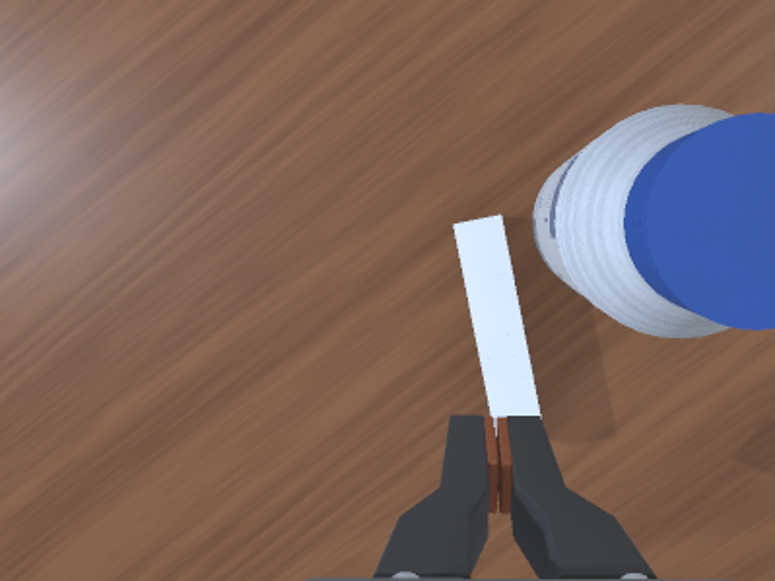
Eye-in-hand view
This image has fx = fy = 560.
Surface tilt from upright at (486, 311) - 90°
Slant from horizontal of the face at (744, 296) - 0°
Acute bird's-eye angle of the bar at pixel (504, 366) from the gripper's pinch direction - 79°
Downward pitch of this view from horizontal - 78°
